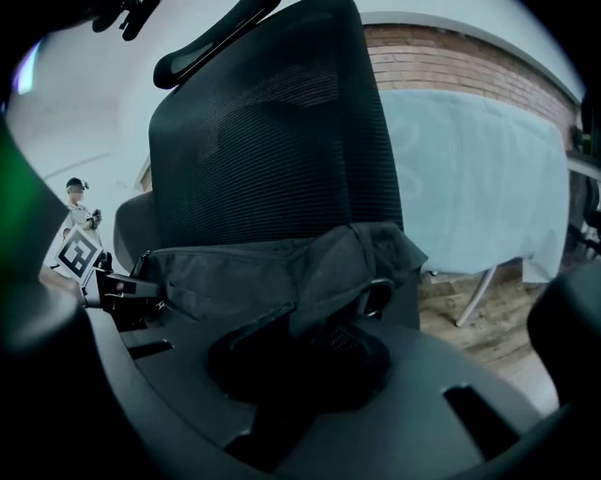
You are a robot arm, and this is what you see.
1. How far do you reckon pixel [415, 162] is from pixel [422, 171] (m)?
0.013 metres
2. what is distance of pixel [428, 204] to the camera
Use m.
0.142 metres
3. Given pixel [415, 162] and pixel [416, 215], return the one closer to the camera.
pixel [415, 162]
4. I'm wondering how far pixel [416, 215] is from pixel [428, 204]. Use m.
0.021 metres
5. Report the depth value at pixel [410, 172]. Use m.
0.137 metres
